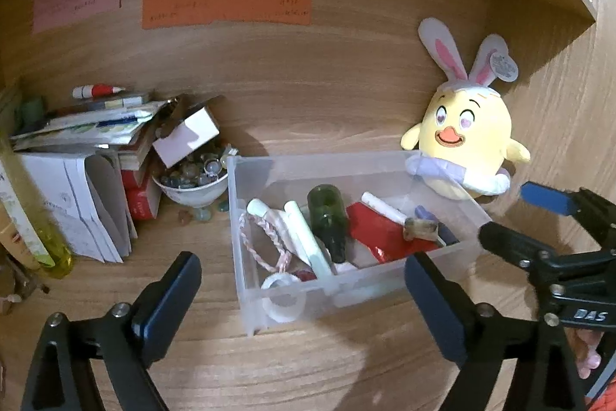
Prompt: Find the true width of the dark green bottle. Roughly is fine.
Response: About 4 centimetres.

